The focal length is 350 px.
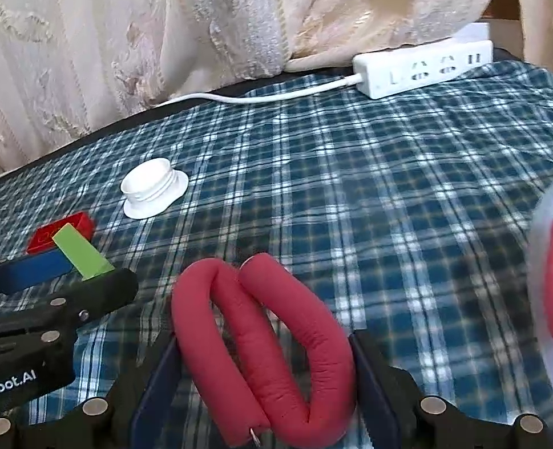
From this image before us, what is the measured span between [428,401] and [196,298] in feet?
0.275

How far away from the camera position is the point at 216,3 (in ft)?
1.061

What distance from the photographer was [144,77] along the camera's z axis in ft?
1.415

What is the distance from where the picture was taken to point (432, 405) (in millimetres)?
73

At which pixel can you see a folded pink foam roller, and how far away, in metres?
[265, 346], 0.114 metres

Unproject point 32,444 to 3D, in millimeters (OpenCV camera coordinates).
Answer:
(-58, 52, 56)

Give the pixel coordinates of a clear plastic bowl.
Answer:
[544, 209]

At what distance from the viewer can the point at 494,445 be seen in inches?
2.34

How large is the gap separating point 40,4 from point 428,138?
512mm

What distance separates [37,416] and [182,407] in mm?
107

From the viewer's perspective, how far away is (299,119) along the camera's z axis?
13.67 inches

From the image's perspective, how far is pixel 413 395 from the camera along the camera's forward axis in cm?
7.9

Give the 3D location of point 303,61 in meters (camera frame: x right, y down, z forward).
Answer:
(0.034, -0.199, 0.399)

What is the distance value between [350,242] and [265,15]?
0.275 metres

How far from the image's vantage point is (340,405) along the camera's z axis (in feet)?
0.320

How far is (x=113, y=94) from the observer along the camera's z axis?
1.479ft

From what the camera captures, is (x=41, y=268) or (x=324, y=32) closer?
(x=41, y=268)

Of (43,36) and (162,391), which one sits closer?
(162,391)

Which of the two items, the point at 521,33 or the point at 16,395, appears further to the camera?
the point at 521,33
